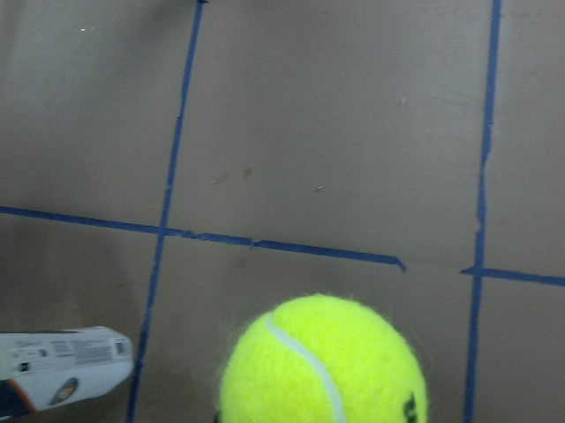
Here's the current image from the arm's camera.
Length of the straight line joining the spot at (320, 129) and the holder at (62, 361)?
39.1 cm
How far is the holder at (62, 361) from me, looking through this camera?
40.6 cm
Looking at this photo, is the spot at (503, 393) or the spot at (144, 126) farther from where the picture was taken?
the spot at (144, 126)
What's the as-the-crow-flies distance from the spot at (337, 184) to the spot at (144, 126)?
28.9 cm
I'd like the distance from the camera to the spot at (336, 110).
52.8 cm
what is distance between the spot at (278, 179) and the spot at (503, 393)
35.2 cm
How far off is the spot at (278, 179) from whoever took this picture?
52.9 cm
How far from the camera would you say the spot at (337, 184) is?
51.2 cm
